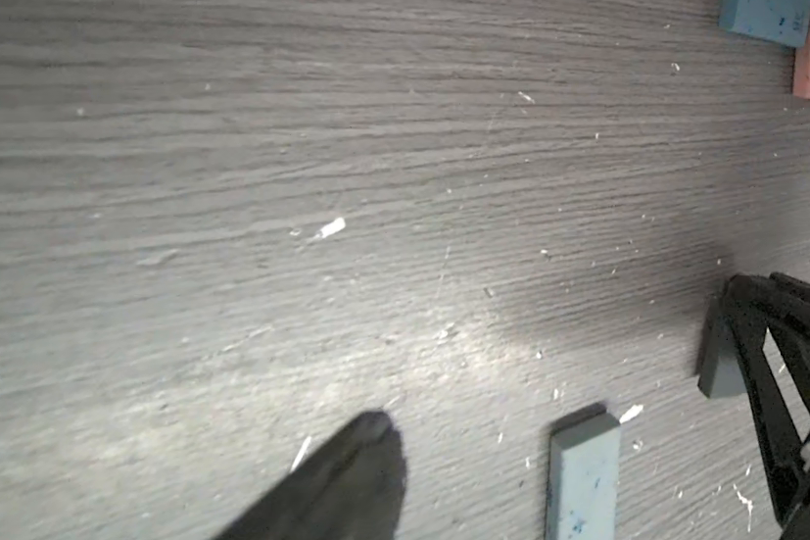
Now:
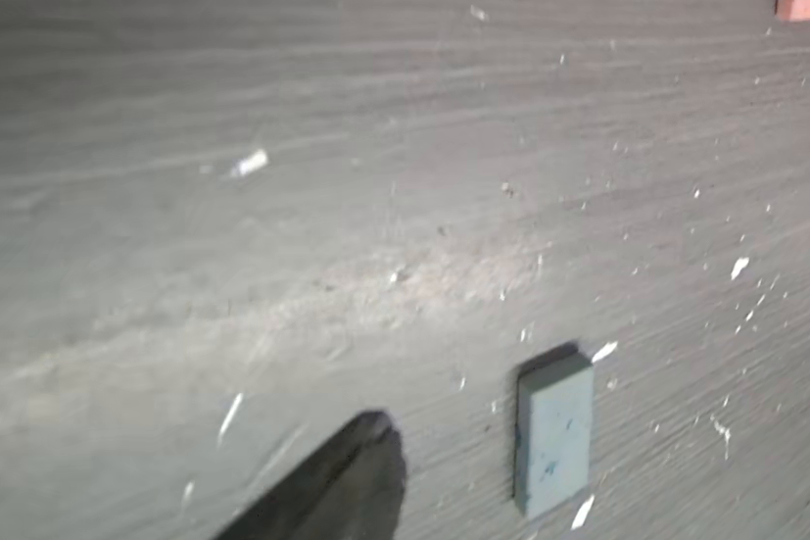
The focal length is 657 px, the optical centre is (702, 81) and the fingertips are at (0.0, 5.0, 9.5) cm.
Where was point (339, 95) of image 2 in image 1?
[406, 169]
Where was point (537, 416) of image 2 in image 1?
[567, 473]
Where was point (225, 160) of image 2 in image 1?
[311, 225]
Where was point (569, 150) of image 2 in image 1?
[602, 219]
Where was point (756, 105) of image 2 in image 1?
[775, 177]
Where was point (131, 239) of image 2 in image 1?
[233, 293]
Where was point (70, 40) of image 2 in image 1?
[199, 124]
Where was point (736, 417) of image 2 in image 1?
[758, 487]
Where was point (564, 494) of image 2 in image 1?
out of view
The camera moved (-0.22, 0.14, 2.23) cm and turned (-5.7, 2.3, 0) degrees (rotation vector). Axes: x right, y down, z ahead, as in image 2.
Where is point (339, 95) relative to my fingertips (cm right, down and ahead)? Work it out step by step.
Same point in image 1: (406, 169)
Lens distortion: small
Without the rotation = (406, 169) rotated by (5.7, -2.3, 0) degrees = (376, 104)
Parallax in x = 376 - 339 = 37 px
Pixels from centre = 376 - 702 = -326 px
Depth = (focal length * move right - pixels from centre * move ahead) / parallax = (657 * (-0.22) - (-326) * 2.23) / 37 = (-144.54 - (-726.98)) / 37 = 582.44 / 37 = 15.7 cm
Right of the camera = (x - centre x) * depth / focal length = (339 - 702) * 15.7 / 657 = -8.7 cm
Down from the camera = (y - centre y) * depth / focal length = (95 - 81) * 15.7 / 657 = 0.3 cm
From the fingertips = (right, down, depth) - fingertips = (-8.7, 0.3, 15.7) - (0.0, 5.0, 9.5) = (-8.7, -4.7, 6.2) cm
Between the fingers? no
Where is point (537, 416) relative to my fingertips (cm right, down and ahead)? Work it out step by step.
Same point in image 1: (567, 473)
Lens distortion: small, but non-square pixels can throw off triangulation
Estimated depth ≈ 21.2 cm
Right of the camera ≈ -5.4 cm
Down from the camera ≈ 10.2 cm
From the fingertips = (right, down, depth) - fingertips = (-5.4, 10.2, 21.2) - (0.0, 5.0, 9.5) = (-5.4, 5.2, 11.7) cm
Between the fingers? no
